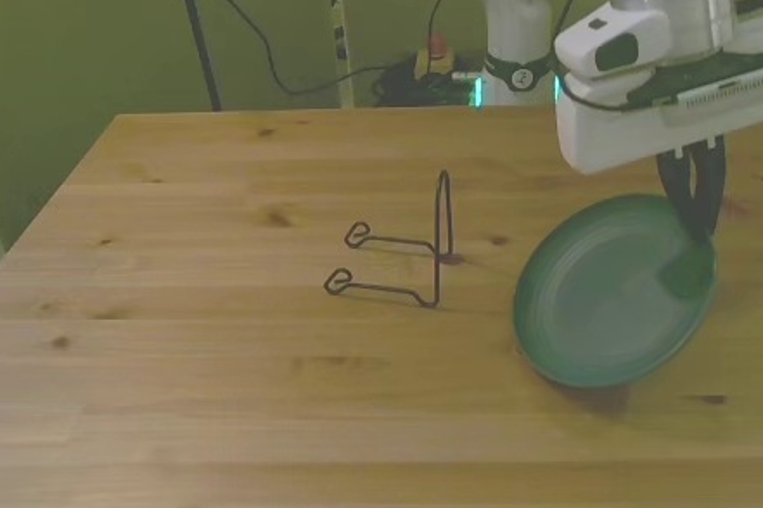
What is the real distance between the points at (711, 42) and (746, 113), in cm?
8.3
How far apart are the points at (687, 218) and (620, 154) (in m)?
0.091
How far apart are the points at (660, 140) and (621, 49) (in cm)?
8.8
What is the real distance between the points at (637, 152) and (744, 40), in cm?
11.1
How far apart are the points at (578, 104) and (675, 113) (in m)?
0.080
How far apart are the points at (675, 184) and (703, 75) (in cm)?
9.0
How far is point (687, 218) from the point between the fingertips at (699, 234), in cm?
3.1
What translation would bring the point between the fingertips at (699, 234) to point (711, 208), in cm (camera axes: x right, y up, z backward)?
0.1, 2.3, 2.0
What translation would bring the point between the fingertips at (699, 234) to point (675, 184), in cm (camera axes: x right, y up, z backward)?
-3.3, 4.4, 3.2
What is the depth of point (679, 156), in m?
0.527
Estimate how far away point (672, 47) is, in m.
0.465
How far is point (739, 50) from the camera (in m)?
0.496
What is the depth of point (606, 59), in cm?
47.0
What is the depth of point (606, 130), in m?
0.505
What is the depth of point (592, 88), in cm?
48.3
